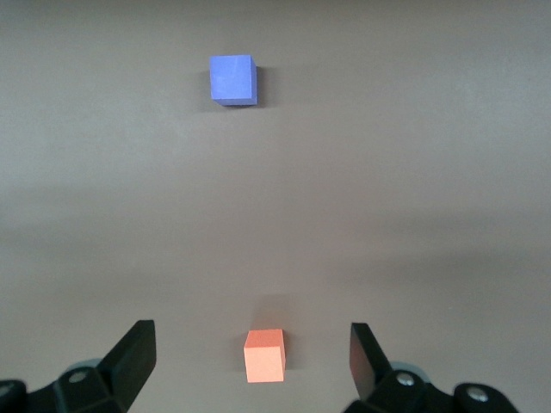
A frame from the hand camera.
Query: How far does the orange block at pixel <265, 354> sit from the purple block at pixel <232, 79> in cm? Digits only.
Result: 43.1
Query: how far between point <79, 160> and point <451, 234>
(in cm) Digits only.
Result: 64.1
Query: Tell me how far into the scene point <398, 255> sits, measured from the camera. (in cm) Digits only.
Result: 56.0
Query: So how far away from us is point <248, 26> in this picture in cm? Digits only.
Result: 51.7
